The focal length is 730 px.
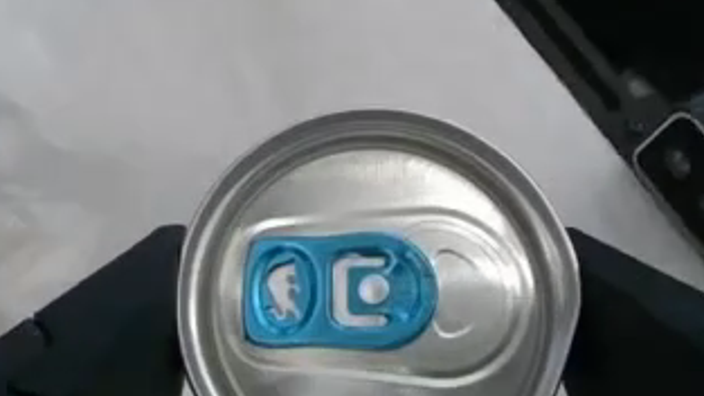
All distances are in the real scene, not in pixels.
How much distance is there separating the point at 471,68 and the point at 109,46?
0.160 meters

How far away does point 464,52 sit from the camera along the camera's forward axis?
1.025ft

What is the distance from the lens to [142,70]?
311 mm

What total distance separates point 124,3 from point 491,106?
171 millimetres

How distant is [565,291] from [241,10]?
258 mm

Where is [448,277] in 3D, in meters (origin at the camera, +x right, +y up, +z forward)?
(0.012, -0.010, 0.093)

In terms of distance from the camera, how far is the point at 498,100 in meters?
0.306

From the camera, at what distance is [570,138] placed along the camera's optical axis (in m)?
0.302

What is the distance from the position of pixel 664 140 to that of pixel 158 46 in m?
0.208

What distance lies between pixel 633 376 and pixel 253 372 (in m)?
0.044

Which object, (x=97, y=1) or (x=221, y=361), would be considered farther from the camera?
(x=97, y=1)

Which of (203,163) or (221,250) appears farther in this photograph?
(203,163)

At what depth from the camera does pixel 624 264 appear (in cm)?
9.5

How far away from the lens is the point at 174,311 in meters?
0.089

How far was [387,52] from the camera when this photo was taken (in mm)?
313

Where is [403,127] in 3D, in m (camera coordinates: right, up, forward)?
(0.007, 0.009, 0.096)

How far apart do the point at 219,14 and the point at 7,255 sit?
0.135 m

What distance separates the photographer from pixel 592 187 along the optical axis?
0.966 feet

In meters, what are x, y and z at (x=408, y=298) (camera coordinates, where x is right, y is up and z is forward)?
(0.007, -0.012, 0.091)

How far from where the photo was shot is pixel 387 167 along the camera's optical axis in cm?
9.6

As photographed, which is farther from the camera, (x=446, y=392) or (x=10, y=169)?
(x=10, y=169)
